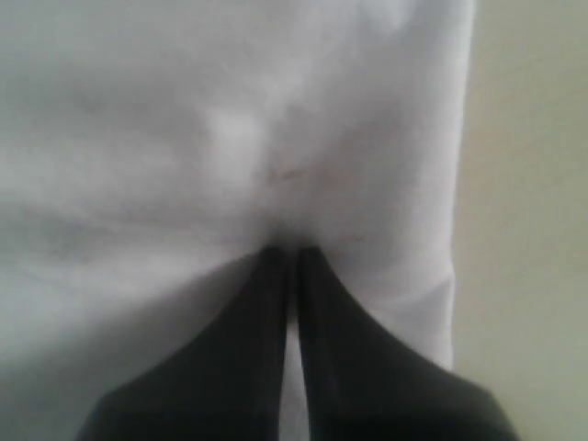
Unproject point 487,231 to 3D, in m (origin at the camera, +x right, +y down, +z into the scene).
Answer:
(0.065, 0.010, 0.151)

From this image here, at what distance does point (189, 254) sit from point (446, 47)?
0.296ft

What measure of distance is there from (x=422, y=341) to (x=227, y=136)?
98mm

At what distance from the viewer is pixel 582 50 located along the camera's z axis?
0.143 meters

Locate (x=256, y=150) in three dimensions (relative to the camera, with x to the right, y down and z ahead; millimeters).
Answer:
(-10, -13, 122)

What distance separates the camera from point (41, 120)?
106 mm

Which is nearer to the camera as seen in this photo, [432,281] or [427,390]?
[427,390]

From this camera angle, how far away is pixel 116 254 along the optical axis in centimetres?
12.0

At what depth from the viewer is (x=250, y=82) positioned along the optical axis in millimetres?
115

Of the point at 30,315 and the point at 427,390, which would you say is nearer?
the point at 427,390

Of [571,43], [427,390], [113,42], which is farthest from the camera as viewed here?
[571,43]

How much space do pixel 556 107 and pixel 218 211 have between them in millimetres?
110

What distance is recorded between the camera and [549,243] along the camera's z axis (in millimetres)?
159

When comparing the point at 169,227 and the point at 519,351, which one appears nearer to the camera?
the point at 169,227

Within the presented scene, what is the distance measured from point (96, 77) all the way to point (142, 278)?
53 millimetres

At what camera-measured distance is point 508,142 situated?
0.469 ft

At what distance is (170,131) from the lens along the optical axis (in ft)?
0.374

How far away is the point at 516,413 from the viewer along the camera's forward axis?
0.179m

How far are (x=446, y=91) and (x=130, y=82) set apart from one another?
8.5 centimetres

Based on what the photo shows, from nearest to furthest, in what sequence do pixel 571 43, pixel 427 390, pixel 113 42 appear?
pixel 427 390 < pixel 113 42 < pixel 571 43

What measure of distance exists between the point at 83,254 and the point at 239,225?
41 mm

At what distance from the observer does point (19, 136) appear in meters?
0.105

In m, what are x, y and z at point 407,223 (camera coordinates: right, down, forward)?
(0.035, 0.007, 0.137)
